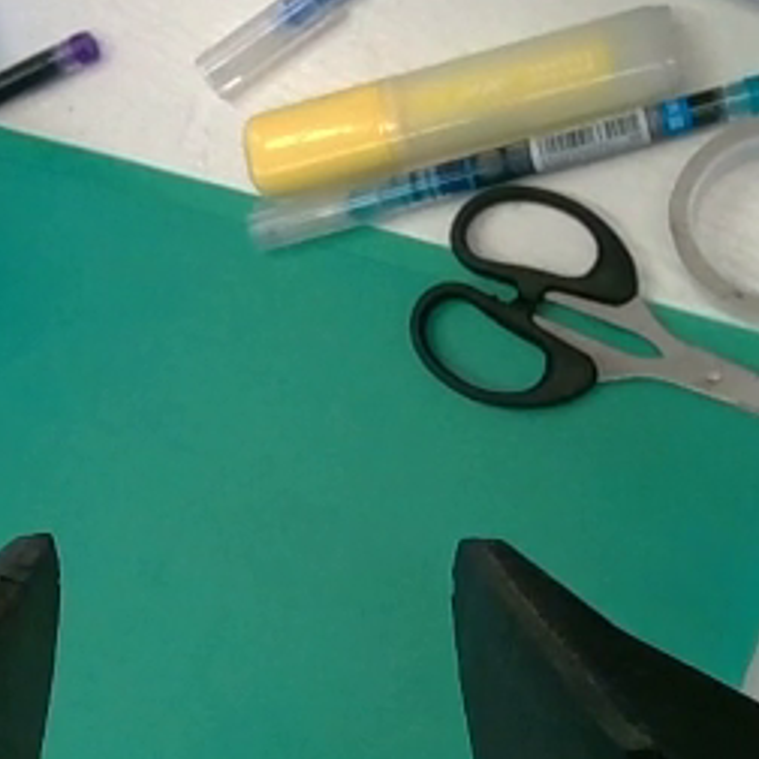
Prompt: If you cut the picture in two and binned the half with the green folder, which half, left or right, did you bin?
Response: left

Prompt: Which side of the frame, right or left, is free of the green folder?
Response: right

